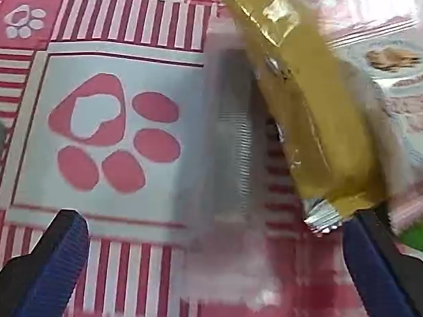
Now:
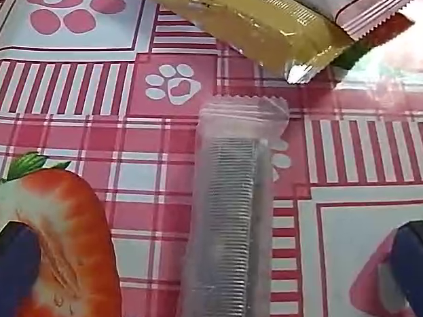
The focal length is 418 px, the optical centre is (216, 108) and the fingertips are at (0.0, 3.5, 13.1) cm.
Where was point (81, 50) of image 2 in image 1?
[131, 222]
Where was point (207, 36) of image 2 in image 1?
[282, 211]
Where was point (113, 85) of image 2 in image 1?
[178, 280]
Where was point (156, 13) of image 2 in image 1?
[220, 166]
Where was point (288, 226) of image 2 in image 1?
out of view
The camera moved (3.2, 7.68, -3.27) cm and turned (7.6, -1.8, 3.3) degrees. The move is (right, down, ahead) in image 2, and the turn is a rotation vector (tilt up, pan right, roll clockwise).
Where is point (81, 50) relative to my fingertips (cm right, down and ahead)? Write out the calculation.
Match in image 1: (131, 222)
Lens distortion: small
With the camera's turn undone = (131, 222) rotated by (-7.6, 1.8, -3.3) degrees = (150, 288)
Parallax in y = 288 − 50 = 238 px
Pixels from centre = 288 − 108 = 180 px
Depth = (focal length × move down − pixels from centre × move ahead) ÷ parallax = (418 × 7.68 − 180 × (-3.27)) ÷ 238 = (3210.24 − (-588.6)) ÷ 238 = 3798.84 ÷ 238 = 16.0 cm
Right of the camera ≈ -5.4 cm
Down from the camera ≈ -2.3 cm
Offset = (right, down, depth) − fingertips = (-5.4, -2.3, 16.0) − (0.0, 3.5, 13.1) = (-5.4, -5.8, 2.9) cm
Would closing now pinch that exact spot? no
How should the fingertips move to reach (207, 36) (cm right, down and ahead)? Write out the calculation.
Match in image 1: (282, 211)
Lens distortion: small
With the camera's turn undone = (282, 211) rotated by (-7.6, 1.8, -3.3) degrees = (306, 268)
Parallax in y = 268 − 36 = 232 px
Pixels from centre = 268 − 108 = 160 px
Depth = (focal length × move down − pixels from centre × move ahead) ÷ parallax = (418 × 7.68 − 160 × (-3.27)) ÷ 232 = (3210.24 − (-523.2)) ÷ 232 = 3733.44 ÷ 232 = 16.1 cm
Right of the camera = (x − centre x) × depth ÷ focal length = (207 − 216) × 16.1 ÷ 418 = -0.3 cm
Down from the camera = (y − centre y) × depth ÷ focal length = (36 − 108) × 16.1 ÷ 418 = -2.8 cm
Offset = (right, down, depth) − fingertips = (-0.3, -2.8, 16.1) − (0.0, 3.5, 13.1) = (-0.3, -6.3, 3.0) cm
Would closing now pinch that exact spot? no
